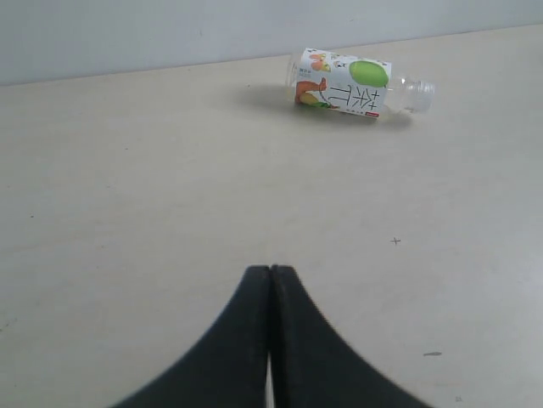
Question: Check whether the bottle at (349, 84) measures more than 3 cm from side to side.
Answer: Yep

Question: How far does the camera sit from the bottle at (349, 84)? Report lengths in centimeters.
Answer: 50.2 cm

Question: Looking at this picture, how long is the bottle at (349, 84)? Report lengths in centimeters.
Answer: 20.3 cm

